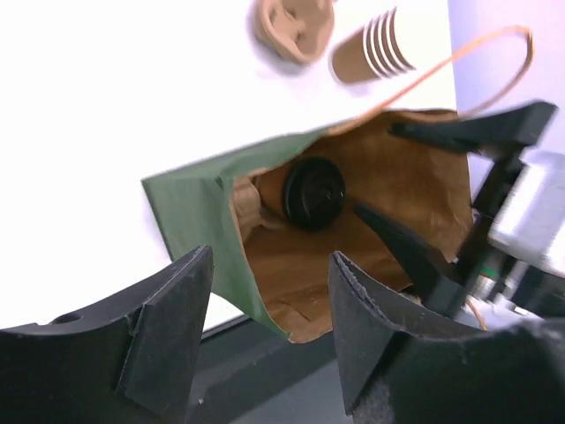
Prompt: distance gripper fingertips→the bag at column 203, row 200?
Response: 9.5 cm.

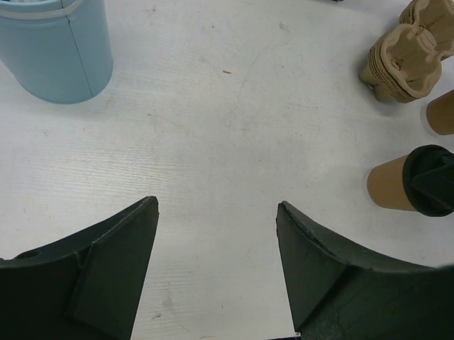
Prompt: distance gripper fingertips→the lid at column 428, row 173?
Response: 28.9 cm.

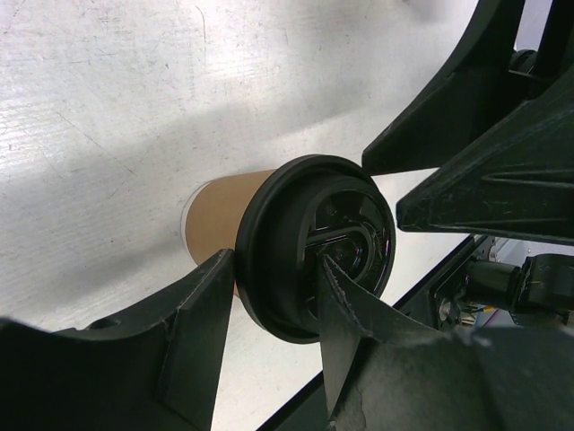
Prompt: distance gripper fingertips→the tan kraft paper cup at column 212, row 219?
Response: 5.0 cm.

